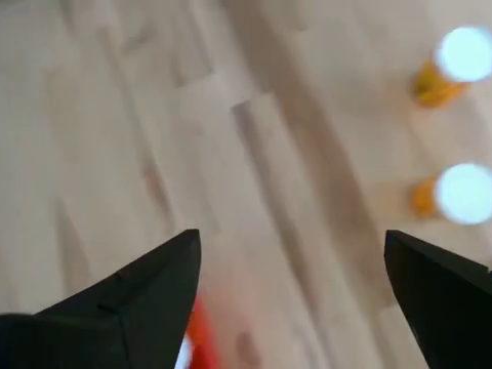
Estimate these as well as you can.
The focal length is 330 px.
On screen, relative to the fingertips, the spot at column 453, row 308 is lower.
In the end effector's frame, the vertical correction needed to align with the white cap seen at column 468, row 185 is 1.1 in down.
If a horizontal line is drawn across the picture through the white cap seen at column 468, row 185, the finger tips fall below it.
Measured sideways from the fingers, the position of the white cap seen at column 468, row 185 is 5.4 in to the right.
